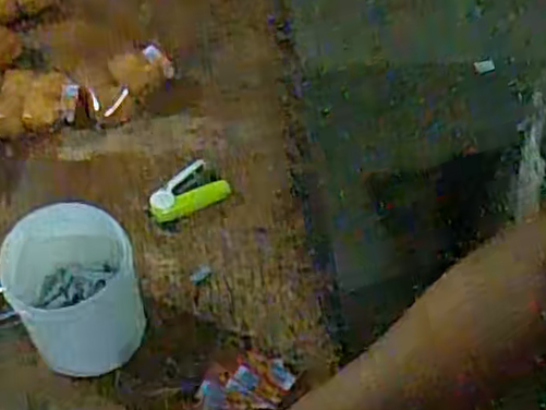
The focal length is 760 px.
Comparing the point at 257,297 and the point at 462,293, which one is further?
the point at 257,297

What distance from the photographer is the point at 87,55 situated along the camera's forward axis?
1.090m

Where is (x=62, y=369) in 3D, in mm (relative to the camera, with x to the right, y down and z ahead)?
(-194, 152, 694)

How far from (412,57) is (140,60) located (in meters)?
0.357

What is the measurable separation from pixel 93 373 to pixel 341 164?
13.04 inches

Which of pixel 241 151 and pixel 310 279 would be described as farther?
pixel 241 151

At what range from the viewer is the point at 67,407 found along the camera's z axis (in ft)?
2.196

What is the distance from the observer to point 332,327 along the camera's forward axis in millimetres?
738

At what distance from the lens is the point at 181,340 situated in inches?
28.84

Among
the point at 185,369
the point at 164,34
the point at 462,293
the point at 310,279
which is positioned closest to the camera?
the point at 462,293

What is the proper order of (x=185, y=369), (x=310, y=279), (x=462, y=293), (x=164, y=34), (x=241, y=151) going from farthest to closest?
(x=164, y=34) → (x=241, y=151) → (x=310, y=279) → (x=185, y=369) → (x=462, y=293)

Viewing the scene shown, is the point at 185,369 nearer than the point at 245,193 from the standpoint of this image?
Yes

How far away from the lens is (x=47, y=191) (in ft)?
2.809

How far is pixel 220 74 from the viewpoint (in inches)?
36.48

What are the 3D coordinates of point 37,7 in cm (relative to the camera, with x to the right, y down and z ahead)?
(-33.5, -28.1, 106.6)

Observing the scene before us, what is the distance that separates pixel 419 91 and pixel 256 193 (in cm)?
20.6

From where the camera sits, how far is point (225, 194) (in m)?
0.824

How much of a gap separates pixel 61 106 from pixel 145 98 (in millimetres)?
99

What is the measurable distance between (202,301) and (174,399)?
11.2cm

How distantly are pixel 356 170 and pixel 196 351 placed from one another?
0.252m

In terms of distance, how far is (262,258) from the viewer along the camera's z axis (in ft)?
2.603

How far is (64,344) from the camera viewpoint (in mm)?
695

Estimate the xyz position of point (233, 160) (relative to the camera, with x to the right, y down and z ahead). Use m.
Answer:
(-0.045, -0.050, 0.860)
